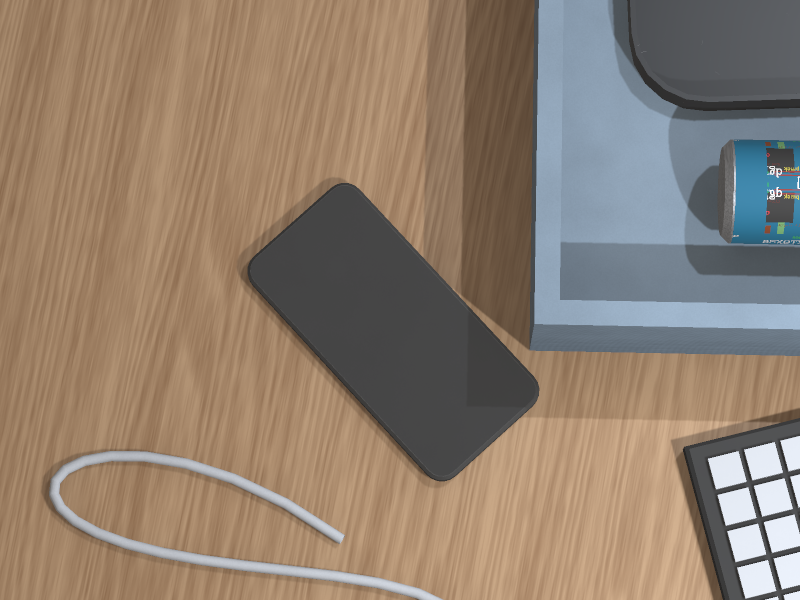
Calculate the distance from the surface at (417, 309) to the surface at (47, 282). Answer in a sentence.
As the crow flies, the surface at (417, 309) to the surface at (47, 282) is 0.6 feet.
From the viewpoint of this shot, is the surface at (538, 172) under 4 feet away? Return a boolean.
false
At what distance from the camera does the phone at (393, 331) appear? Answer in a sentence.
The phone at (393, 331) lies at roughly 5.9 feet from the camera.
Please tell me the depth of the surface at (599, 196) as seen from the camera. Answer in a sentence.
From the lens, the surface at (599, 196) is about 5.9 feet away.
The surface at (567, 381) is how far from the camera? Answer in a sentence.
In camera coordinates, the surface at (567, 381) has a depth of 5.9 feet.
how far apart the surface at (392, 214) and the surface at (538, 172)
Answer in a sentence.
The surface at (392, 214) and the surface at (538, 172) are 0.3 feet apart.
What's the 3D distance the phone at (393, 331) to the surface at (567, 381)? Answer in a sentence.
The phone at (393, 331) and the surface at (567, 381) are 0.3 feet apart.
Estimate the distance from the camera to the surface at (779, 448). Answer in a sentence.
The camera depth at the surface at (779, 448) is 5.8 feet.
